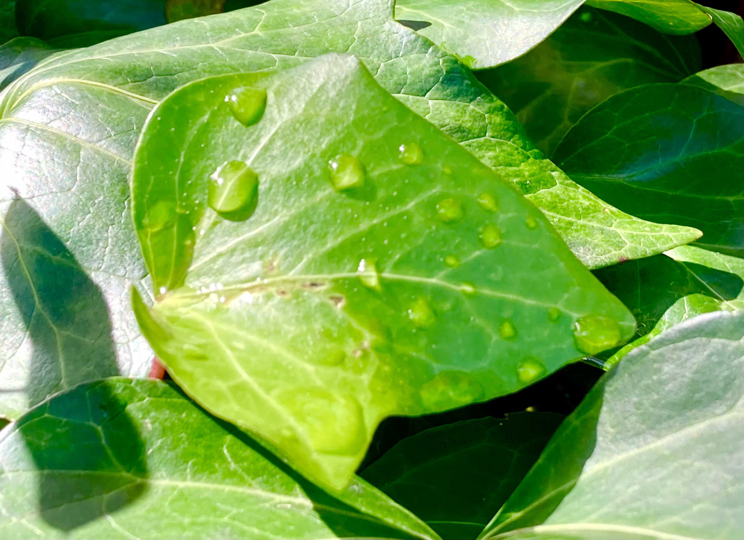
Q: Would you say the small water bead at (232, 188) lies more than 200 mm from where the camera is? (Y/N)
A: N
Q: Need depth of the large water droplet at (326, 419) from the camera. Report lengths in mm.
A: 89 mm
Q: So how far away from us is the spot at pixel (351, 95) in this picture in mm?
A: 96 mm
Q: Please report the distance between the lens and the spot at pixel (57, 91). Report lengths in mm.
A: 121 mm
